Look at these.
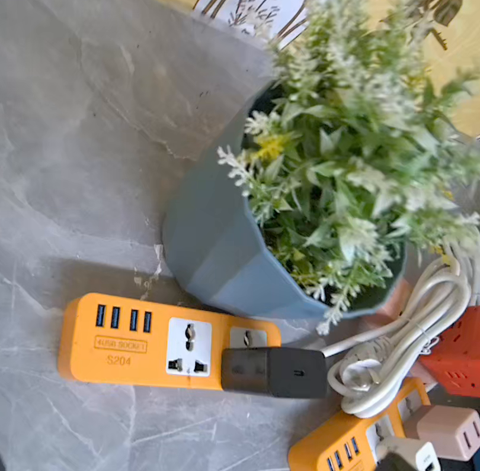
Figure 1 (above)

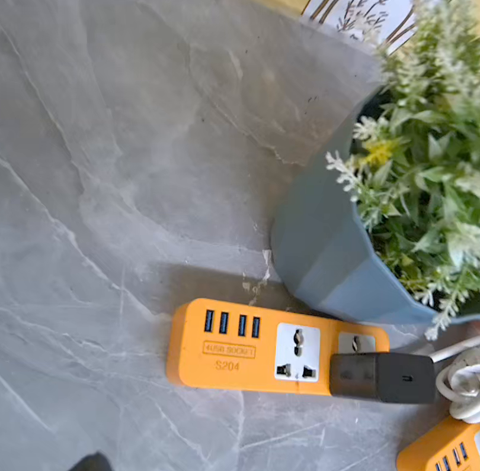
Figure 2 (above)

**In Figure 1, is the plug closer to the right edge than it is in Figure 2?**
no

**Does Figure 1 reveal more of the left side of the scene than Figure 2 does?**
no

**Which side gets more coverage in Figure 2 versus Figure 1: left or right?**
left

